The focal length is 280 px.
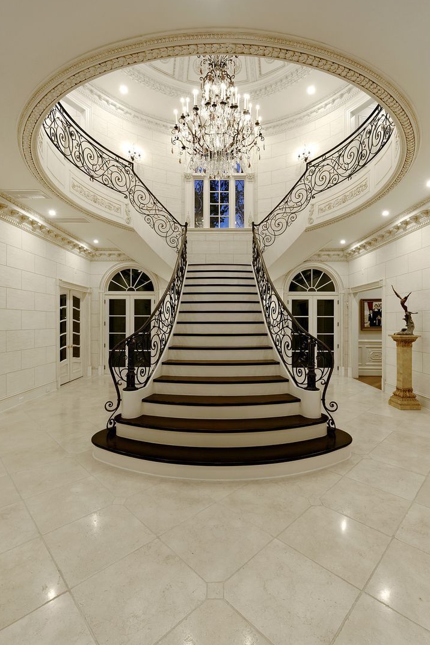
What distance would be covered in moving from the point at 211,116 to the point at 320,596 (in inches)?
237

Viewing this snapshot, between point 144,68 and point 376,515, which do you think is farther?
point 144,68

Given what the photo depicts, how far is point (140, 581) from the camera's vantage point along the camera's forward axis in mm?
1471

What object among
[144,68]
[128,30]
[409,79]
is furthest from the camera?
[144,68]

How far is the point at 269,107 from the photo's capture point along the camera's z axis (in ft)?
25.8

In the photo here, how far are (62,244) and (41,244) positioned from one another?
0.68 m

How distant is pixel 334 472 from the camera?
257cm

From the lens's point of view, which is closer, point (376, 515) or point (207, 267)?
point (376, 515)

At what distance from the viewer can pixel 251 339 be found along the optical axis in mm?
4379

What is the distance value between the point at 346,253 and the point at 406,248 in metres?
2.26

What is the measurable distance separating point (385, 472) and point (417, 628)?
59.8 inches

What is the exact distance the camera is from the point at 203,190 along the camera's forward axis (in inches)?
343

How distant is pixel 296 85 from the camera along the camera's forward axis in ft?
23.6

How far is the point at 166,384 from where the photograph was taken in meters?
3.35

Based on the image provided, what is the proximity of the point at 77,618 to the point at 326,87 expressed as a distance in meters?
10.1

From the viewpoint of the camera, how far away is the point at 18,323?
198 inches

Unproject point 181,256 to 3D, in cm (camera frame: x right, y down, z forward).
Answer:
(-69, -137, 582)

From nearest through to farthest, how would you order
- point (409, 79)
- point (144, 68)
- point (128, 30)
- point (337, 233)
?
point (128, 30), point (409, 79), point (337, 233), point (144, 68)

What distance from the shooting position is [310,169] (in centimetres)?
604

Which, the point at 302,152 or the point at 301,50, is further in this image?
the point at 302,152

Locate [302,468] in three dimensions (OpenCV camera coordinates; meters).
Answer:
(0.80, 1.34, 2.53)

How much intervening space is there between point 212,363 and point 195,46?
3067 mm

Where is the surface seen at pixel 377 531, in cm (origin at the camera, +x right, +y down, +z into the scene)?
(109, 140, 184)
